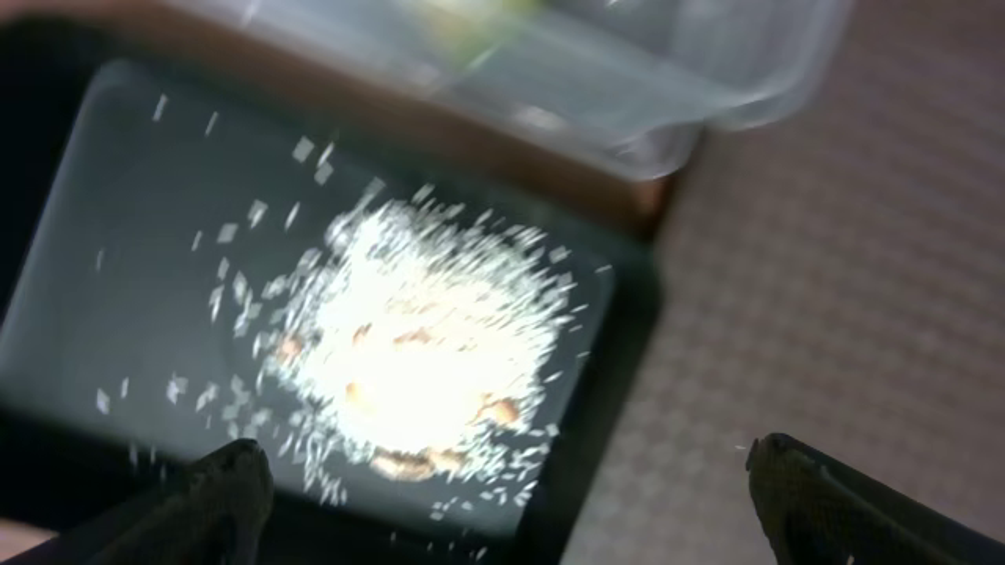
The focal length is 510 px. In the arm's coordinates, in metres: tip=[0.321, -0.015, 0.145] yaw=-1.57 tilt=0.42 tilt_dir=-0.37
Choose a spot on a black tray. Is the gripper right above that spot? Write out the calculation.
Black tray: at (105, 322)
Going straight down, the gripper lands at: (454, 336)
Error right in the image ≈ -0.152 m
Error up in the image ≈ 0.006 m
Image right, in the arm's axes = (cos(yaw), sin(yaw)) = (cos(-1.57), sin(-1.57)) = (0.001, -1.000)
Image up, in the arm's axes = (-sin(yaw), cos(yaw)) = (1.000, 0.001)
Move = error right × image right + error up × image up = -0.152 × (0.001, -1.000) + 0.006 × (1.000, 0.001) = (0.006, 0.152) m
New position = tip + move = (0.321, -0.015) + (0.006, 0.152) = (0.327, 0.137) m
Distance to move = √(0.006² + 0.152²) = 0.152 m
Lined up (within 0.02 m)? 0.152 ≥ 0.02, so no
